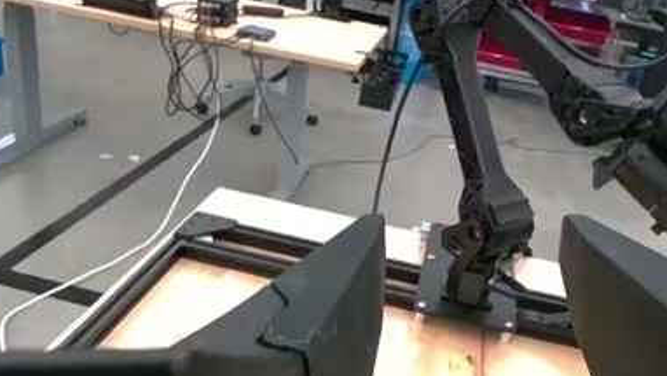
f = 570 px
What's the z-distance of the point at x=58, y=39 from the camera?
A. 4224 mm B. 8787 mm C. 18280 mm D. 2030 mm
A. 4224 mm
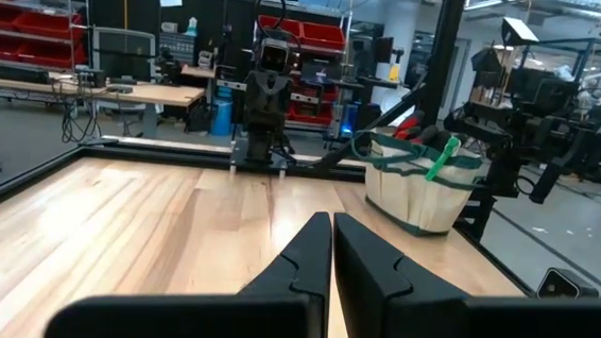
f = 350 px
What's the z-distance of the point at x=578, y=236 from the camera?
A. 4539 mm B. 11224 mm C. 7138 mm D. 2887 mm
D. 2887 mm
